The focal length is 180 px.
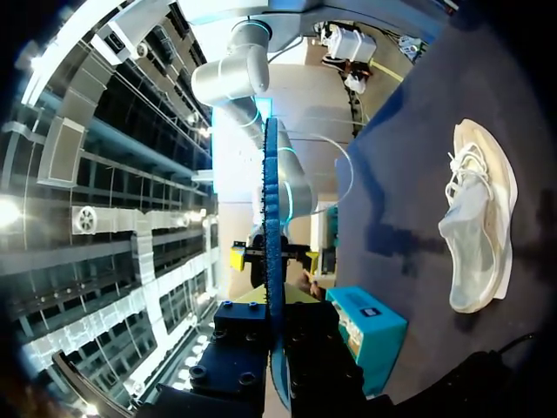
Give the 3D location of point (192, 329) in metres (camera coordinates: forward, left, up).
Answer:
(5.584, 3.265, -4.514)

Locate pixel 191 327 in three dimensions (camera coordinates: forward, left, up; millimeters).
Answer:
(5570, 3278, -4419)

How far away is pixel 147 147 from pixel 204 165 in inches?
119.65

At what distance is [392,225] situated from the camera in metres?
0.475

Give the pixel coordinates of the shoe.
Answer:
[478,218]

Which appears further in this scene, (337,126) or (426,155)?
(337,126)

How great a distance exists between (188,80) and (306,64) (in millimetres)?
4592

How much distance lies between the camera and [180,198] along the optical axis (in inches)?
237.21

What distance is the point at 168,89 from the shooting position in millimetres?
3880

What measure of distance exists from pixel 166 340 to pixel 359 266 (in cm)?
612.6

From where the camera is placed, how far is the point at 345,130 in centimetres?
215.1

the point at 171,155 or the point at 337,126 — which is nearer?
the point at 337,126

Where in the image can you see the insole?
[270,218]

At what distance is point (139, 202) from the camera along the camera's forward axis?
4.233m

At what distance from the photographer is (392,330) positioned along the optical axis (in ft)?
1.054

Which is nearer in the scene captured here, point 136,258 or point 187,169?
point 136,258

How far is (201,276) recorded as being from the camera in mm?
6675

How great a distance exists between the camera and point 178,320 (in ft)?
16.593

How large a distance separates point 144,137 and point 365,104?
5368mm
